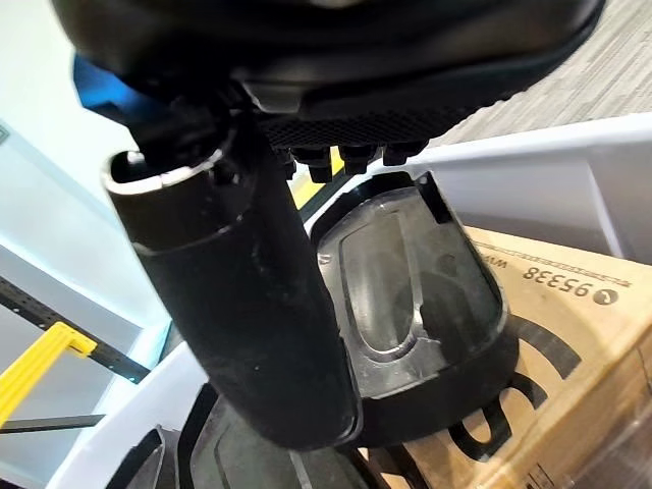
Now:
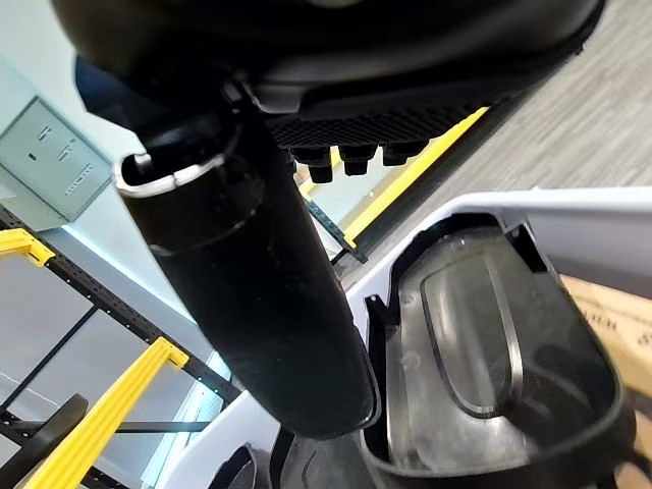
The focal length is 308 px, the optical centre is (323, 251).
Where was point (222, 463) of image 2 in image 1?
[130, 449]
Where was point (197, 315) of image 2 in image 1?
on the gripper
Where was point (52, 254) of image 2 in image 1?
out of view
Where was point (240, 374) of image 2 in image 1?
on the gripper
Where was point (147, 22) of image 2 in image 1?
on the gripper
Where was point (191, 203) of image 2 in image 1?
on the gripper
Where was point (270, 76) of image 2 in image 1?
on the gripper
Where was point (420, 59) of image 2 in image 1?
on the gripper
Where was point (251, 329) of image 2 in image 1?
on the gripper
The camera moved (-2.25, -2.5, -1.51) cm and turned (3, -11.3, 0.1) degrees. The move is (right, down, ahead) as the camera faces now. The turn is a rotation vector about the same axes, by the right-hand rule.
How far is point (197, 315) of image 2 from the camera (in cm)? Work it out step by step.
Match in image 1: it moves with the camera, so can't triangulate
Depth by eye ≈ 6.4 cm
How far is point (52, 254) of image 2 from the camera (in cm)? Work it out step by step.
Match in image 1: out of view, so can't triangulate
Depth by eye ≈ 71.7 cm
